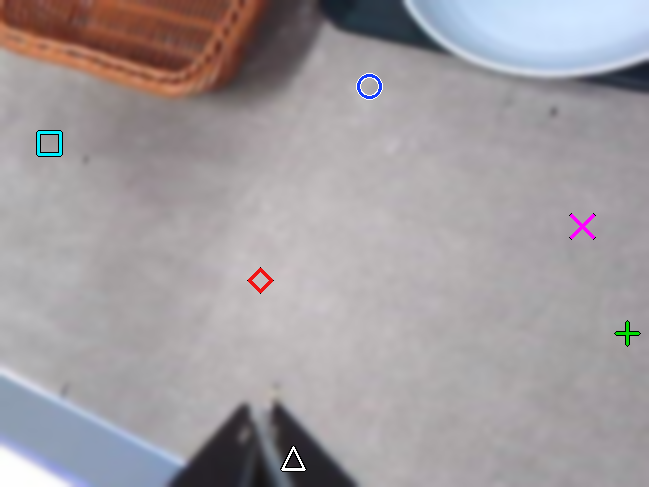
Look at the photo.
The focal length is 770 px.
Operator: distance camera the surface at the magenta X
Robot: About 404 millimetres
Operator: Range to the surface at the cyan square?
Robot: About 538 millimetres
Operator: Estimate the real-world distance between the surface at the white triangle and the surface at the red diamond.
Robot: About 348 millimetres
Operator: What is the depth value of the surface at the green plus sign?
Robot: About 382 millimetres
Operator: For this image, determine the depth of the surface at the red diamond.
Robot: About 453 millimetres
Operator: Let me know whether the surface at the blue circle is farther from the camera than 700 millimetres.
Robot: No
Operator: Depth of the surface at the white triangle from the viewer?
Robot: About 107 millimetres
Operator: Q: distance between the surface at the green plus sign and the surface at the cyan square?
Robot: About 389 millimetres
